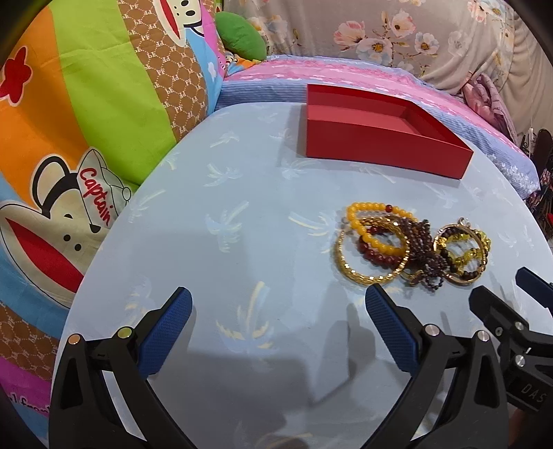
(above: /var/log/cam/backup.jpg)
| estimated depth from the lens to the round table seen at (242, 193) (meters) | 0.203 |
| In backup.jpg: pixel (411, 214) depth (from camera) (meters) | 0.165 |
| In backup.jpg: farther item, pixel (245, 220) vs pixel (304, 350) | pixel (245, 220) |
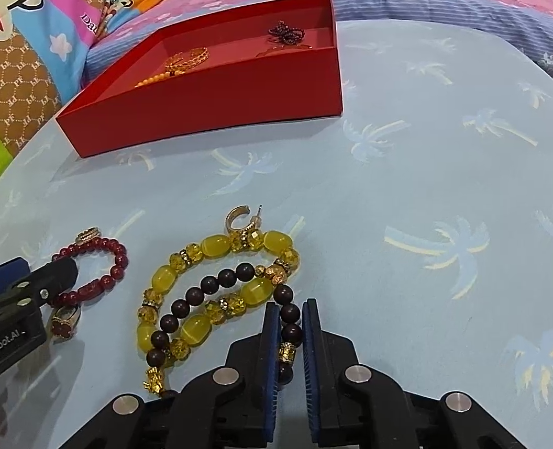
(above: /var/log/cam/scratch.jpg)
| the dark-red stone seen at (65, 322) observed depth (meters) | 0.143 |
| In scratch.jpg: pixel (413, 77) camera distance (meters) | 0.236 |
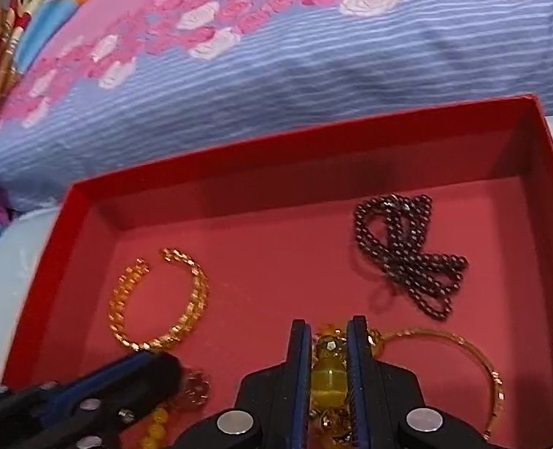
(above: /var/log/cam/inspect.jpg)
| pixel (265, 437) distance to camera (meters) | 0.075 |
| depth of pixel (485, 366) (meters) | 0.145 |
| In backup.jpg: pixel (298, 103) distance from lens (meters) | 0.410 |
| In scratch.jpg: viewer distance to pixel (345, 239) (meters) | 0.147 |
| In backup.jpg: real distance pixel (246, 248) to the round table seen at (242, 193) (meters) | 0.065 |
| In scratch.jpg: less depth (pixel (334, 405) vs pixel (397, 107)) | pixel (334, 405) |
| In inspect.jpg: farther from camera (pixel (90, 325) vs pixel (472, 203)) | pixel (90, 325) |
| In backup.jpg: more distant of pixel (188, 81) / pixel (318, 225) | pixel (188, 81) |
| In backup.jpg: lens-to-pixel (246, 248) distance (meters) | 0.160 |
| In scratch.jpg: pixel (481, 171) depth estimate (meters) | 0.156 |
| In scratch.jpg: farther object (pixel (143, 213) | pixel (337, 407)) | pixel (143, 213) |
